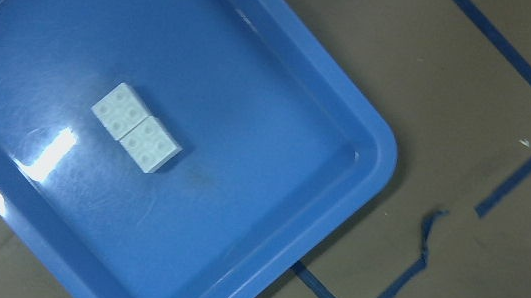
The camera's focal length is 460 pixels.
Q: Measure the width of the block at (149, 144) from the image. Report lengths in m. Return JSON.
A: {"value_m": 0.033}
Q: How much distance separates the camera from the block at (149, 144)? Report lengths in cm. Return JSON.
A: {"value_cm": 35.6}
